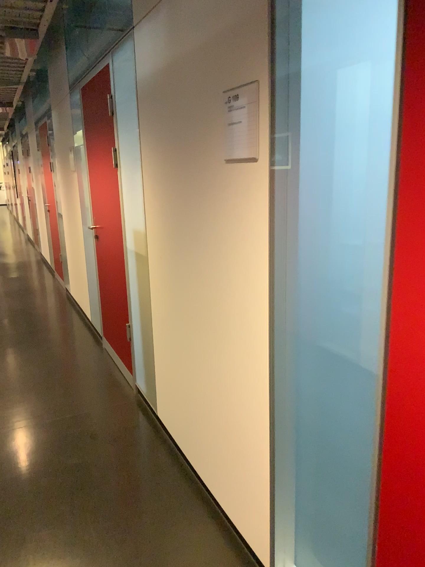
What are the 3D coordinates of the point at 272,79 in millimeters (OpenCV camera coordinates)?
(167, -544, 1299)

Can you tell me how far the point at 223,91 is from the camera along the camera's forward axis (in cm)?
154

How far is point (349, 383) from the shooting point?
129cm

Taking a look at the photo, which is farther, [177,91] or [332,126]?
[177,91]

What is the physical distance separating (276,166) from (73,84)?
334cm

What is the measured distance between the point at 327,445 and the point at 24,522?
1418mm

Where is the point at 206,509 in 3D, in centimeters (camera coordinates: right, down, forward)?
(-3, 102, 207)

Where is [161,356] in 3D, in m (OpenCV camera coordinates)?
(-0.27, 0.43, 2.56)

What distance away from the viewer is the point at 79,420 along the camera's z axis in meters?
2.84

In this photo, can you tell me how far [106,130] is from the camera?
3482mm

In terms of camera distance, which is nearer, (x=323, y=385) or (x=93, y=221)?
(x=323, y=385)

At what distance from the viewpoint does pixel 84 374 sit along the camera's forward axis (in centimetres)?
351

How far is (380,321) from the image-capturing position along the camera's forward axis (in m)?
1.01

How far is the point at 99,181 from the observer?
3.68m

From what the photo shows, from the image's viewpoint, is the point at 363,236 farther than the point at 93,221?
No

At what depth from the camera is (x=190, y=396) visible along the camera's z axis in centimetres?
219

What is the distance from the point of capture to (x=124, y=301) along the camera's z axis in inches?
124

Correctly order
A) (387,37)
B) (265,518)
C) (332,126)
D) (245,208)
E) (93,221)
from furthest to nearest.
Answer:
(93,221) > (265,518) > (245,208) > (332,126) > (387,37)

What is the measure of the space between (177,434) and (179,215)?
1172mm

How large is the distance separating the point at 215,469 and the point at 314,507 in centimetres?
59

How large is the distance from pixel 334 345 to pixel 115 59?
7.19 feet

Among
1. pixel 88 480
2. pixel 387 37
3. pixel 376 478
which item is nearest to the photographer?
pixel 387 37

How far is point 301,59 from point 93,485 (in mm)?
2032
